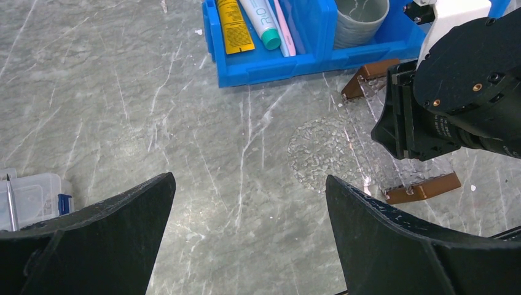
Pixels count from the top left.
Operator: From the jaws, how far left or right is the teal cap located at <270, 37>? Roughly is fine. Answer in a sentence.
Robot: Laterally, the teal cap located at <270, 37> lies away from the gripper tips by 2 centimeters right.
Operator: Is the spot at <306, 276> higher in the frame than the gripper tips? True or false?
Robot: False.
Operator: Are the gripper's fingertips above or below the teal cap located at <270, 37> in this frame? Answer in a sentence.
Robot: The gripper's fingertips appear below the teal cap located at <270, 37> in the frame.
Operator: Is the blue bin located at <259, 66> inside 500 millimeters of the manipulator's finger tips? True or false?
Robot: true
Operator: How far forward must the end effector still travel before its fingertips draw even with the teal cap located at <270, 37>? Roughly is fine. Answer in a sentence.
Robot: To be level with the teal cap located at <270, 37>, the gripper must still advance 31 centimeters.
